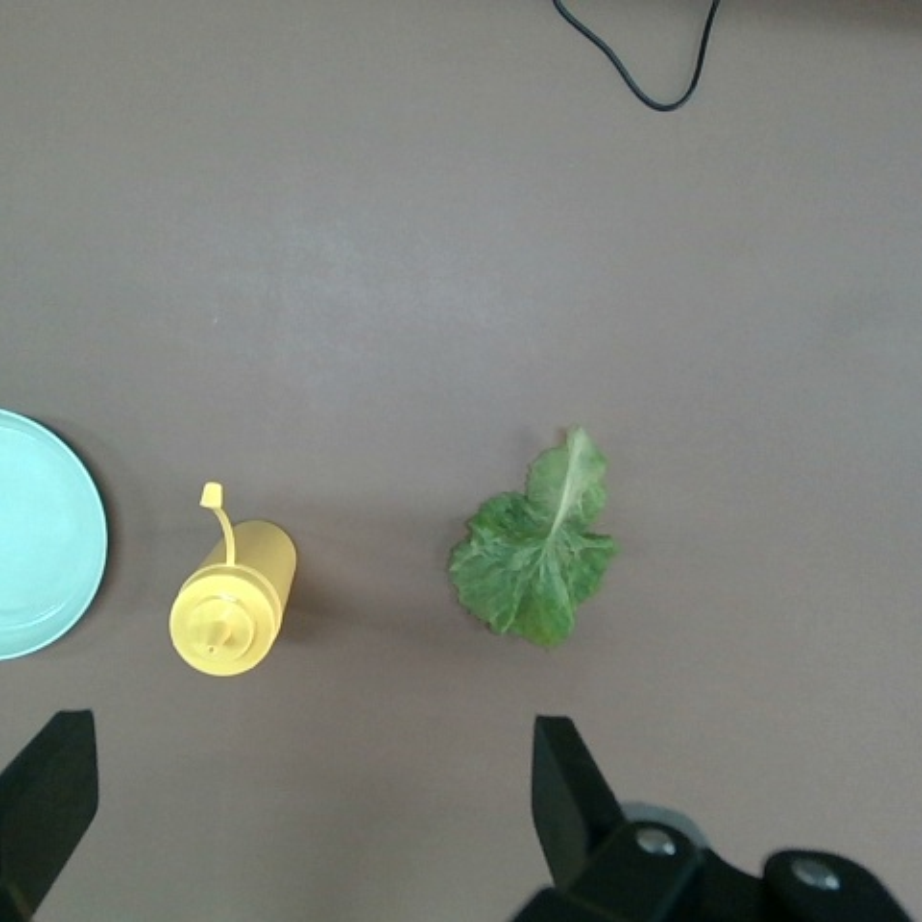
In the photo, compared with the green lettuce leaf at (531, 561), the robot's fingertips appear lower.
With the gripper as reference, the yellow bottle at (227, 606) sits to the left.
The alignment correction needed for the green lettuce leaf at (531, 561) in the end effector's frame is 5.4 in to the right and 2.5 in down.
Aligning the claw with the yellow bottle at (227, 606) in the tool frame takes 2.7 in to the left and 1.9 in down.
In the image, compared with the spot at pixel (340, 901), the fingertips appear higher.
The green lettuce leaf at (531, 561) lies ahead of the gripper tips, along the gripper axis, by 15.9 in.
